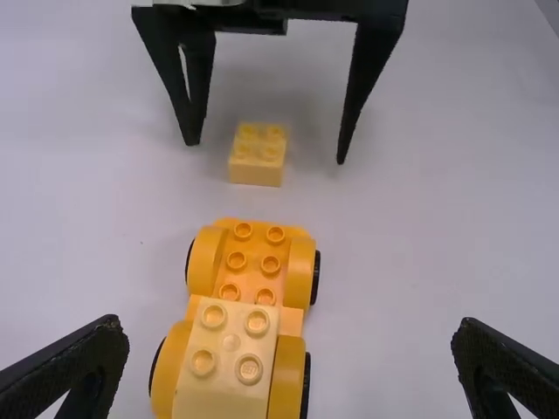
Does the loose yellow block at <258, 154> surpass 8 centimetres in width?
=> Nope.
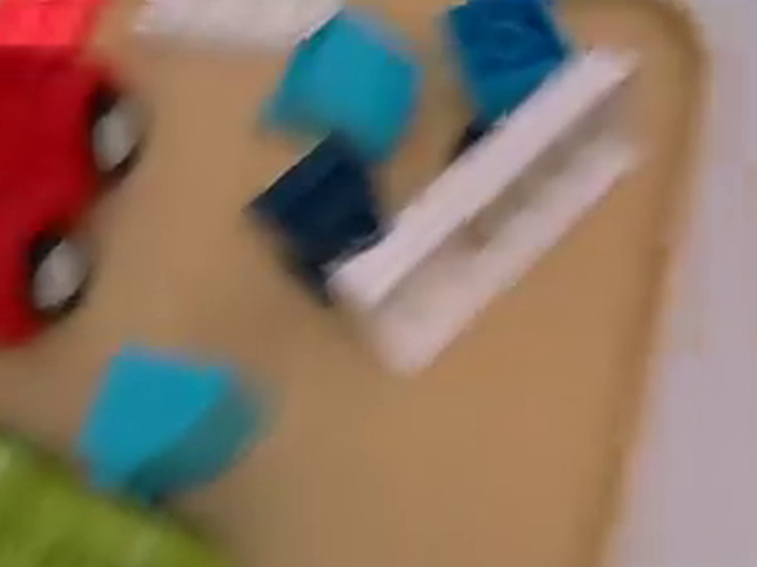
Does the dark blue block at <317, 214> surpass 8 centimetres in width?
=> Nope.
